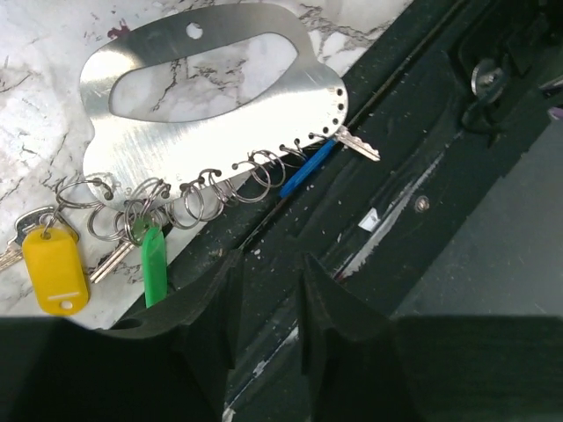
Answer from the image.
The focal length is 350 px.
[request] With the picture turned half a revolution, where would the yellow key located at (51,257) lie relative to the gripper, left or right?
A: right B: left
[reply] A
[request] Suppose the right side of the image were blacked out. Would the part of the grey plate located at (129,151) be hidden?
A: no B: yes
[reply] A
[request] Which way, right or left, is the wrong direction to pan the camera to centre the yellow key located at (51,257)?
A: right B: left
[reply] A
